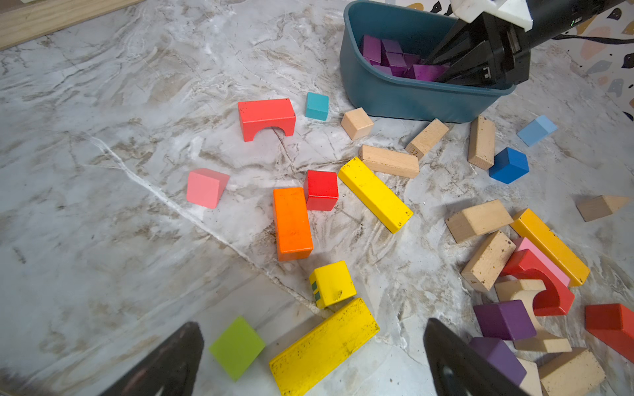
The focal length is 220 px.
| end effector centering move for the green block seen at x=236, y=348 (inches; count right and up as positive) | (-2.2, -2.9) |
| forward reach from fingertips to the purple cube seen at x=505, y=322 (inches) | 2.7 |
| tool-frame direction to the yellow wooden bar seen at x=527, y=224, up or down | down |
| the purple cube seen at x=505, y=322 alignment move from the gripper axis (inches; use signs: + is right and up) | (6.7, -3.5) |
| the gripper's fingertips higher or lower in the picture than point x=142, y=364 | higher |
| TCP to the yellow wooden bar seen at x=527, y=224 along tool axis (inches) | 6.5 |
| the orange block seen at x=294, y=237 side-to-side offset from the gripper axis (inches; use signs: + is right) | -0.7 |
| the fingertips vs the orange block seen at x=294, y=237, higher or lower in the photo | lower |
